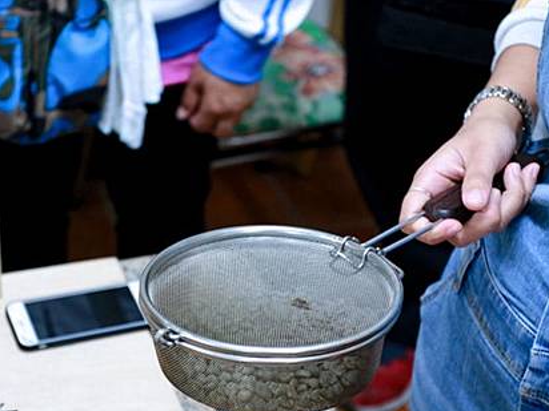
(1) From the camera, how far is the strainer rim at 264,350, in m? No need to be exact. Leave out the unit.
Solution: 1.1
(2) From the camera, how far is the metal strainer at 279,310, in m? No need to be exact. Leave out the unit.
Solution: 1.2
(3) From the camera, how far is the silver bracelet at 509,100, in m? No need to be exact. Leave out the unit.
Solution: 1.3
(4) From the camera, how far is the spot at 504,109, in m? No need to be exact. Leave out the unit.
Solution: 1.3
(5) From the camera, how far is the white smartphone at 73,317, in m? No need to be exact. Leave out the unit.
Solution: 1.4
(6) From the camera, how far is the spot at 451,200, in m? No need to be exact. Leave out the unit.
Solution: 1.2
(7) Judge whether the spot at 529,4 lies more than 0.6 meters away from the camera. Answer yes or no.
Solution: yes
(8) what is distance of the spot at 348,303 to the camera
I need it in m. No need to be exact. Leave out the unit.
Solution: 1.1
